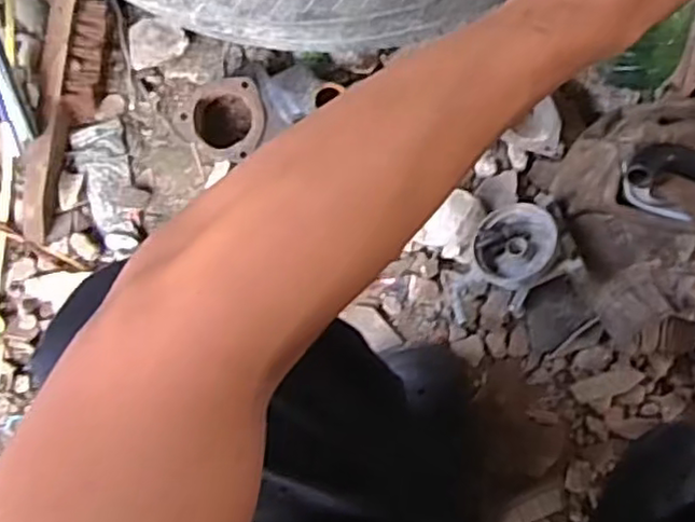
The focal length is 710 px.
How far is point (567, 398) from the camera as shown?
69.6cm

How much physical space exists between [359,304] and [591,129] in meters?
0.276

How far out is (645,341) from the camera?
67.6cm

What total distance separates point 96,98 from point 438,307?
37.1cm

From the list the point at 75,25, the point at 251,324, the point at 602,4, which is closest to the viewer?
the point at 251,324

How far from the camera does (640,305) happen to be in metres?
0.622

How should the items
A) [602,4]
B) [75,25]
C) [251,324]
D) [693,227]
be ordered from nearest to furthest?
[251,324] < [602,4] < [693,227] < [75,25]

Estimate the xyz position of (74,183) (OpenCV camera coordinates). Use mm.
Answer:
(-251, -71, 677)

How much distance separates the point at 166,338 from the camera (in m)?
0.213

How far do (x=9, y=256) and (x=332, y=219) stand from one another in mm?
542

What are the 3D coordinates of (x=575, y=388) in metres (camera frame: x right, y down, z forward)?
(0.230, 0.128, 0.696)

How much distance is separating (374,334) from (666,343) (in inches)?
11.27

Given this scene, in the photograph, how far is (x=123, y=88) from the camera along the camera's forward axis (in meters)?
0.671

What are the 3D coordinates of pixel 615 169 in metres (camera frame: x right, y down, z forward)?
(0.236, -0.080, 0.607)

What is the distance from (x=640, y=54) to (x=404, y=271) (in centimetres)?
29.2

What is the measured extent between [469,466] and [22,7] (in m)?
0.601

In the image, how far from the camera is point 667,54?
0.482m

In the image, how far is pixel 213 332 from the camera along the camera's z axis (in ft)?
0.716

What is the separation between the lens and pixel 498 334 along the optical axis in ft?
2.249

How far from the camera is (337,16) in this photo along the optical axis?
56.7 centimetres

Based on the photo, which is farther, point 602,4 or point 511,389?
point 511,389

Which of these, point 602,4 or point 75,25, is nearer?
point 602,4

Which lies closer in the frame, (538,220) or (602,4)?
(602,4)
